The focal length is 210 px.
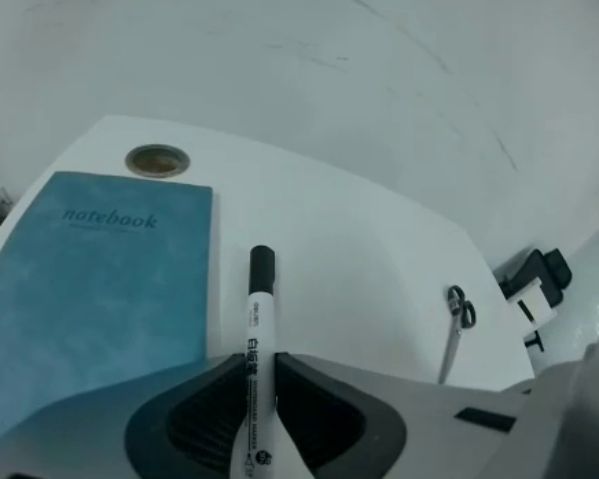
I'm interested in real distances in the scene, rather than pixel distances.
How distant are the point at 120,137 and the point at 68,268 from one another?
0.617ft

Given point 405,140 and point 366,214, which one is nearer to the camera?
point 366,214

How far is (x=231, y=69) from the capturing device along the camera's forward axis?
1.145ft

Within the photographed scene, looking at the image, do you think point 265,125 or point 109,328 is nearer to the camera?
point 109,328

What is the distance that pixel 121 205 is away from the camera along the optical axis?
11.7 centimetres

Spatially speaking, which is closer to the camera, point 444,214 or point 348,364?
point 348,364

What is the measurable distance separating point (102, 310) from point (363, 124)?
613mm

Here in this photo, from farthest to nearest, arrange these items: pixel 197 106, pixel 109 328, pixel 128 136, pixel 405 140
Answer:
1. pixel 405 140
2. pixel 197 106
3. pixel 128 136
4. pixel 109 328

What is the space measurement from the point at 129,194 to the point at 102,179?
35 mm

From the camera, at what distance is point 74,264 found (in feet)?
0.253

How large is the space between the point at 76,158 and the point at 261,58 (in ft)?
1.294

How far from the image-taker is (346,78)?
419mm

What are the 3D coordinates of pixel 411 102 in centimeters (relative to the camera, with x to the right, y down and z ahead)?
(30.5, -35.8, 48.2)

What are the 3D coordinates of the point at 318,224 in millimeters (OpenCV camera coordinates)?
(20, -16, 226)

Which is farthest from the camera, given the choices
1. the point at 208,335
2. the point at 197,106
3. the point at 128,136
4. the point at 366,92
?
the point at 366,92

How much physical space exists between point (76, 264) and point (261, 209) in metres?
0.158

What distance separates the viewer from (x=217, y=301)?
0.122 m

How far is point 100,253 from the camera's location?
0.295 ft

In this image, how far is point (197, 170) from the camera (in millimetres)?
194

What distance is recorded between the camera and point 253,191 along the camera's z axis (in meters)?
0.212

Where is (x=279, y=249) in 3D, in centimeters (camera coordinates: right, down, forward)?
(-1.7, 0.8, 17.7)

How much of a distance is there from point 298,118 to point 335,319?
0.469 m

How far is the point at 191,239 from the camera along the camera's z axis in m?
0.128
